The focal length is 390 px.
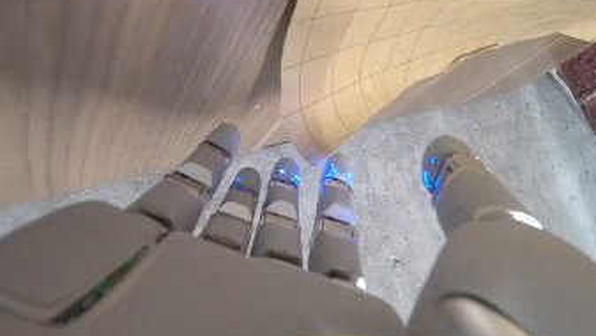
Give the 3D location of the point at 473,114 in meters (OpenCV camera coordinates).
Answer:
(0.256, -0.072, 0.557)

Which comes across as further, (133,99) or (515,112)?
(515,112)

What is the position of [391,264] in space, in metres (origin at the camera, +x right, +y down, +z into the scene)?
(0.095, 0.089, 0.388)

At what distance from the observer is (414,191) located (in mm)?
441

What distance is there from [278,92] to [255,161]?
4.42 inches

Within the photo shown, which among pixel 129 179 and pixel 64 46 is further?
pixel 129 179

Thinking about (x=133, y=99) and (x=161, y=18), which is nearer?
(x=161, y=18)

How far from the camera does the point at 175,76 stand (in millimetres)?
189

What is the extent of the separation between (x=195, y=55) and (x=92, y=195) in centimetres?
15.3

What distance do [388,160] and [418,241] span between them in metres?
0.088

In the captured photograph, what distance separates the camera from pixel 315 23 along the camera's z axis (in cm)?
18.3

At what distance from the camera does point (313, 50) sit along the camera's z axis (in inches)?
7.80

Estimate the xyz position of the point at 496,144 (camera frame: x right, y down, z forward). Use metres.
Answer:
(0.293, -0.032, 0.563)

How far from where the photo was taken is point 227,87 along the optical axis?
0.717ft

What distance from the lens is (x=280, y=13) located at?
0.573 feet

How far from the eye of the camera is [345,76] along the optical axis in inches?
8.97

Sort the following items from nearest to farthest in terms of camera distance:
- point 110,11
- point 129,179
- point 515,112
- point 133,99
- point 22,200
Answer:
point 110,11, point 133,99, point 22,200, point 129,179, point 515,112

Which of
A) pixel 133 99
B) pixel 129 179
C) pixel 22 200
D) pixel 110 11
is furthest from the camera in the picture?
pixel 129 179

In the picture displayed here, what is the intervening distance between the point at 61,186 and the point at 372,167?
0.283 metres

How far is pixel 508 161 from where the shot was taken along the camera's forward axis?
1.853 feet

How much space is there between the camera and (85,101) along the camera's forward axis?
0.590 feet

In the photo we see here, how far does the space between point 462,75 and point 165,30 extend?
0.323 meters
